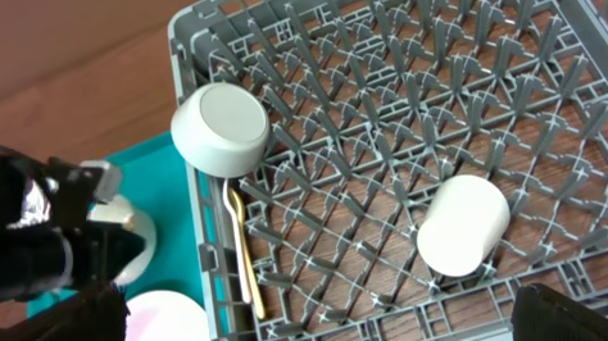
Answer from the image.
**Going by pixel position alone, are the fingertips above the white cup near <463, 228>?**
No.

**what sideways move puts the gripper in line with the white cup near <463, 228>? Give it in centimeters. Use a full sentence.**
The lateral move that lines the hand up with the white cup near <463, 228> is 12.0 centimeters to the right.

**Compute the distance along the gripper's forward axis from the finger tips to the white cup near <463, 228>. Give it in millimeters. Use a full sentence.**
Projected onto the approach axis, the distance from the fingertips to the white cup near <463, 228> comes to 220 millimeters.

